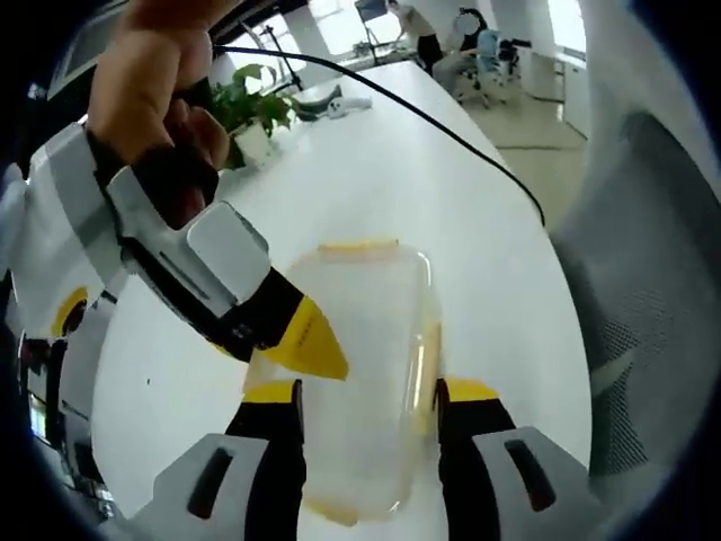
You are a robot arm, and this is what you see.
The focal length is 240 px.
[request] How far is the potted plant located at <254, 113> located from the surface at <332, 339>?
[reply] 588 millimeters
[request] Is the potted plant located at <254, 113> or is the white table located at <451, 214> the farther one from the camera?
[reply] the potted plant
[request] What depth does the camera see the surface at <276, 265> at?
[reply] 298 millimeters
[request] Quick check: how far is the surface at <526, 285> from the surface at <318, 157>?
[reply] 443 millimeters
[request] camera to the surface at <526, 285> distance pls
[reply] 186 millimeters
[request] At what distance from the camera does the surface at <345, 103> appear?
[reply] 568 millimeters
